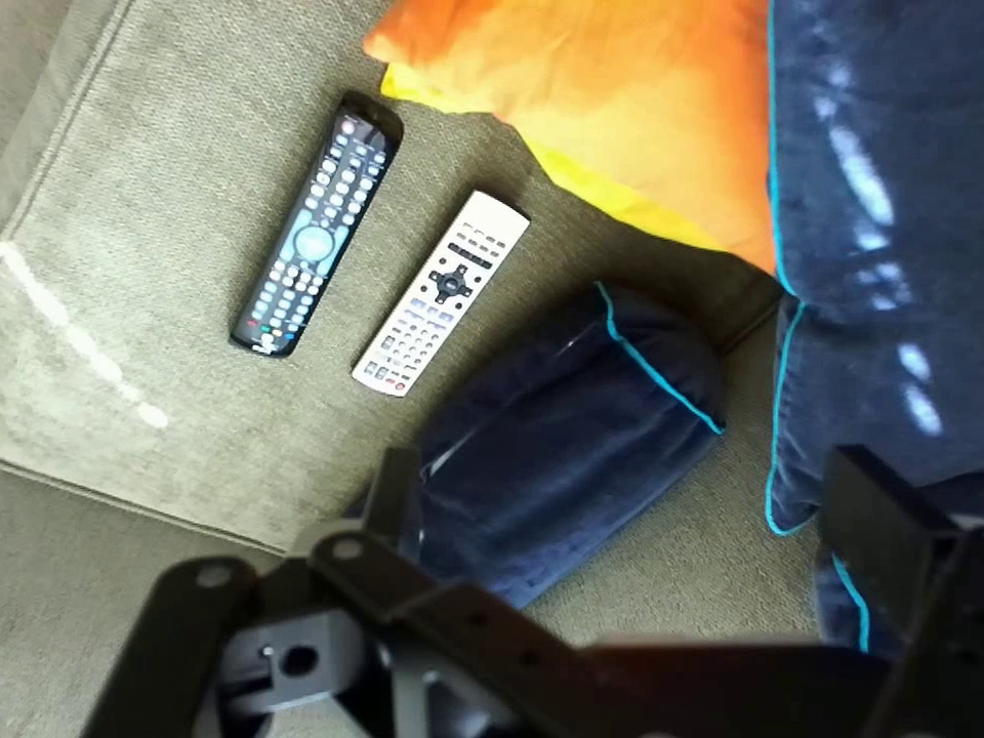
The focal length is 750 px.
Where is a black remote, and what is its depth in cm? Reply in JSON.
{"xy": [362, 141], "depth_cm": 50.7}
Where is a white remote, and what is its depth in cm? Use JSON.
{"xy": [481, 237], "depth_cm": 56.8}
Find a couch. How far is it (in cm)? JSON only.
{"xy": [15, 498], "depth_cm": 62.7}
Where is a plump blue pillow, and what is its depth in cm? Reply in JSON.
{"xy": [954, 106], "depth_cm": 26.5}
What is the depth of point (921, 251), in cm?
30.2
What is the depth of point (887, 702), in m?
0.075
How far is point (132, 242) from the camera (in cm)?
53.8
